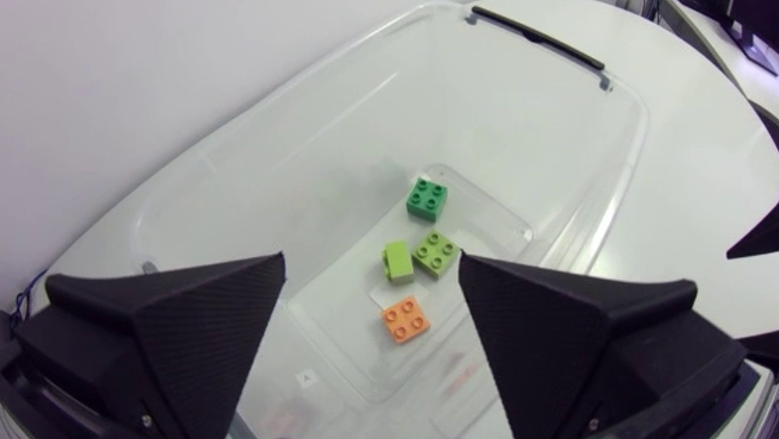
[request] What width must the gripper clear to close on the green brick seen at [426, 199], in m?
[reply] around 0.037 m
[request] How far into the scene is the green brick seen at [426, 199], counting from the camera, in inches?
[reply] around 11.9 in
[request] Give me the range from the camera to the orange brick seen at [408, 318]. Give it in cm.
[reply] around 24.4 cm
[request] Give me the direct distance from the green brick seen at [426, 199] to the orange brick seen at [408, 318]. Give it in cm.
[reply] around 11.5 cm
